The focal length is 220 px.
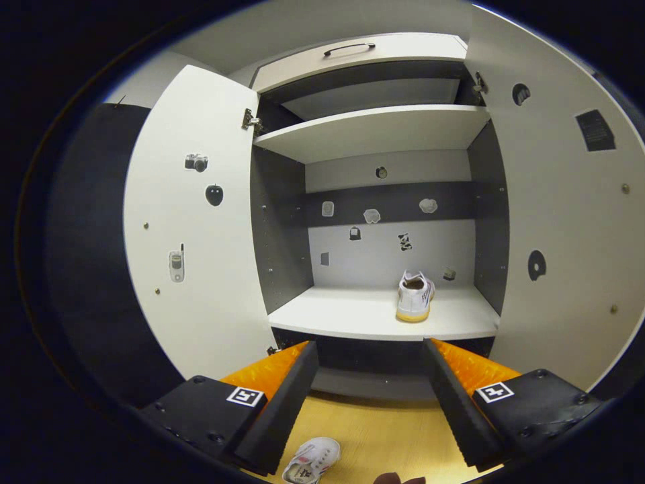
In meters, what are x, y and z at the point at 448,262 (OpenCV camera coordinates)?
(0.346, 0.064, 0.517)

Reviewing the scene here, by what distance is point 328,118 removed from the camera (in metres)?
0.32

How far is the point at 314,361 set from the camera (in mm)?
129

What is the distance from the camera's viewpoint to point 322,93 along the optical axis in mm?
418

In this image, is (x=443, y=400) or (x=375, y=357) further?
(x=375, y=357)

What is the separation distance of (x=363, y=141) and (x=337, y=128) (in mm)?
105

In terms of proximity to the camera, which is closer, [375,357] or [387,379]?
[387,379]

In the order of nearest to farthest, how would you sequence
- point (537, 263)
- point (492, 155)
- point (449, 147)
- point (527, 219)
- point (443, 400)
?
point (443, 400) → point (537, 263) → point (527, 219) → point (492, 155) → point (449, 147)

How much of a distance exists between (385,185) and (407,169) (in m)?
0.08

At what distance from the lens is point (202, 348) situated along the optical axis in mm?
252

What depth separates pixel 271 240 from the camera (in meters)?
0.48

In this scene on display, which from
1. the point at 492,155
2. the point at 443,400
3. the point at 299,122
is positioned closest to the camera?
the point at 443,400

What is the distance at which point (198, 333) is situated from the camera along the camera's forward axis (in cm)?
25.5

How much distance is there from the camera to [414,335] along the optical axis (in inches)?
12.01

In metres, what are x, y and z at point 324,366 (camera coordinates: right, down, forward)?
(-0.011, 0.366, 0.474)

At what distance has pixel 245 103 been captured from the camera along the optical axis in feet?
1.07

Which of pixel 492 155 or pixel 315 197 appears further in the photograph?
pixel 315 197

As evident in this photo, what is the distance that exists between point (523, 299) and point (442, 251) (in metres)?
0.36

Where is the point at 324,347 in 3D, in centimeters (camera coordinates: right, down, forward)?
(-0.7, 35.4, 56.8)

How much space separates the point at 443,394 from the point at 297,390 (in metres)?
0.08

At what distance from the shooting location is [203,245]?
0.29m

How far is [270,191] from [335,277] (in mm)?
356

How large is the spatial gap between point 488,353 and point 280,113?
30.23 inches
